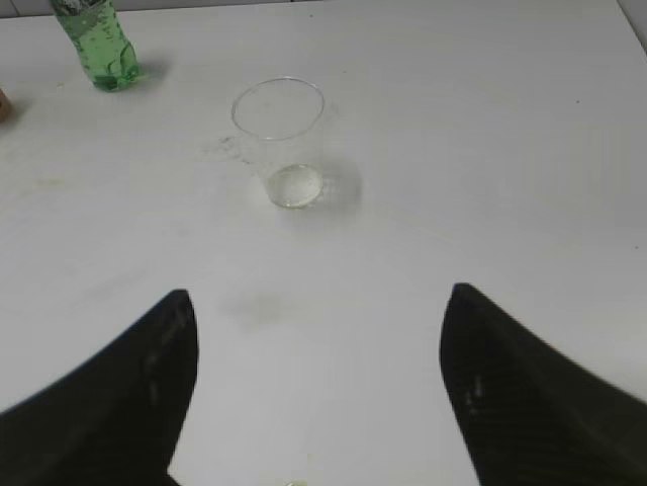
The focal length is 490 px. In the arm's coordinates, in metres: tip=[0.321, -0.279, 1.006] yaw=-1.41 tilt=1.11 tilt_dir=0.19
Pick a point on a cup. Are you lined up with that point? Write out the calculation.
Cup: pixel (277, 113)
Going straight down, the gripper lands: below the image
Error right in the image ≈ -0.040 m
Error up in the image ≈ 0.278 m
Image right, in the arm's axes = (cos(yaw), sin(yaw)) = (cos(-1.41), sin(-1.41)) = (0.160, -0.987)
Image up, in the arm's axes = (-sin(yaw), cos(yaw)) = (0.987, 0.160)
Move = error right · image right + error up · image up = -0.040 · (0.160, -0.987) + 0.278 · (0.987, 0.160) = (0.268, 0.084) m
New position = tip + move = (0.321, -0.279) + (0.268, 0.084) = (0.589, -0.195) m
Distance to move = √(0.268² + 0.084²) = 0.281 m
Lined up (within 0.02 m)? 0.281 ≥ 0.02, so no
